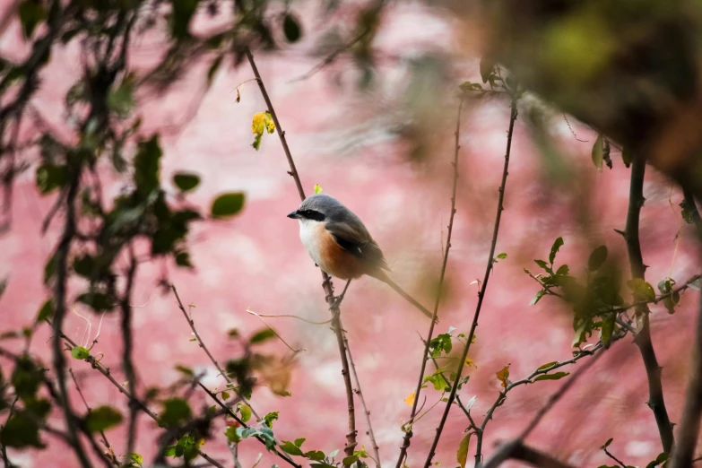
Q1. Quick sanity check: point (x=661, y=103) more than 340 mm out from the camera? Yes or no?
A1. Yes.

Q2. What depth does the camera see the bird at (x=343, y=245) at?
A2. 1349 mm.

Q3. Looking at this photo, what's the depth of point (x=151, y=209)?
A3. 717 mm.

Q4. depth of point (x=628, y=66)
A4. 660 mm.

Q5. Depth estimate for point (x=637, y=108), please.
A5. 667 mm.

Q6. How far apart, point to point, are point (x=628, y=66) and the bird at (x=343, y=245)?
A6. 718 mm.

